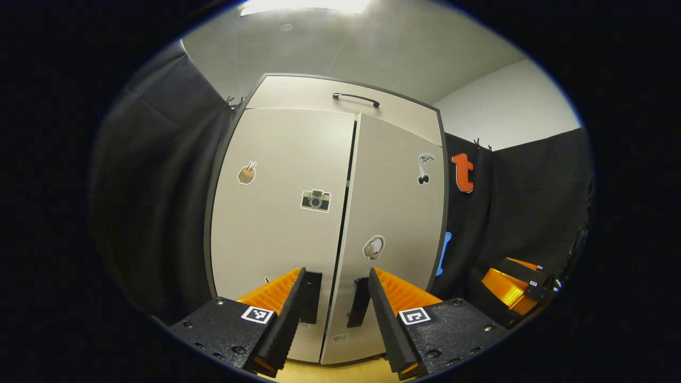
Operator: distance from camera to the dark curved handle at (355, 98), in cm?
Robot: 27.3 centimetres.
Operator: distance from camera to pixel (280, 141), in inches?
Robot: 8.8 inches.
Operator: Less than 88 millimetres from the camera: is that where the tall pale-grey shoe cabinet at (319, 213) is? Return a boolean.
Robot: False
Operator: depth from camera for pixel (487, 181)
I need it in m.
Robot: 0.742 metres.
